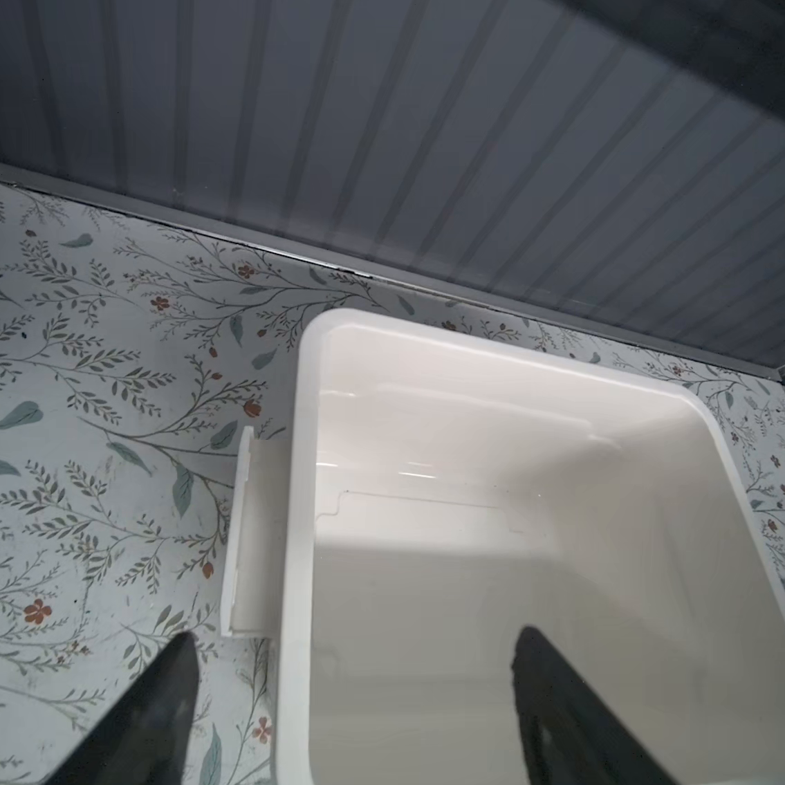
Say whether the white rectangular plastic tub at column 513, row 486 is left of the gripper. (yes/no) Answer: No.
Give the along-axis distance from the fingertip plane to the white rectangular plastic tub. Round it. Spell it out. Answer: Thirty-one centimetres.
